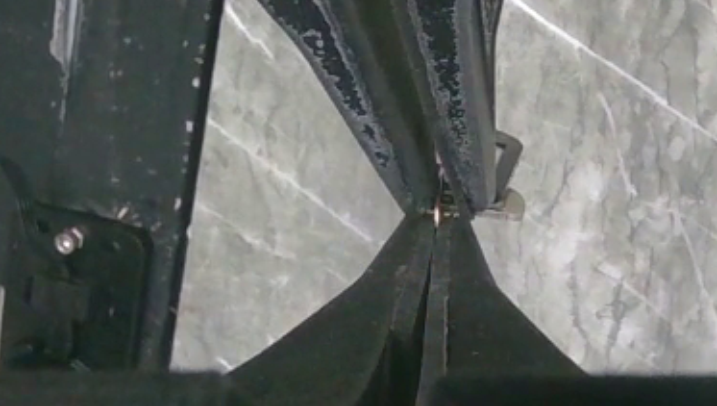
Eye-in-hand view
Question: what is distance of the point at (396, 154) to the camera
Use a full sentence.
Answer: Seen from the camera, the point at (396, 154) lies at a depth of 0.13 metres.

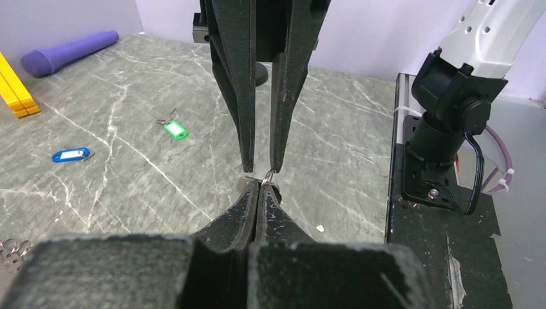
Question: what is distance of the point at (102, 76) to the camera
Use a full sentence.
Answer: Seen from the camera, the point at (102, 76) lies at a depth of 0.57 metres.

